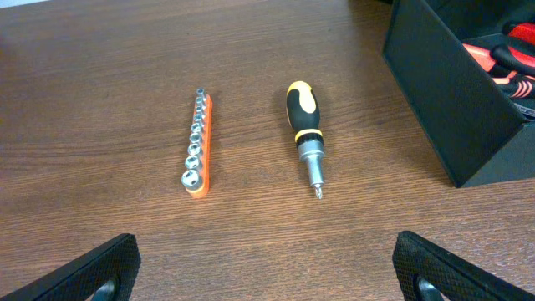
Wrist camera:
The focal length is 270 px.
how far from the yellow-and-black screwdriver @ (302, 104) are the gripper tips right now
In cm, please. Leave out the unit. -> 17.4
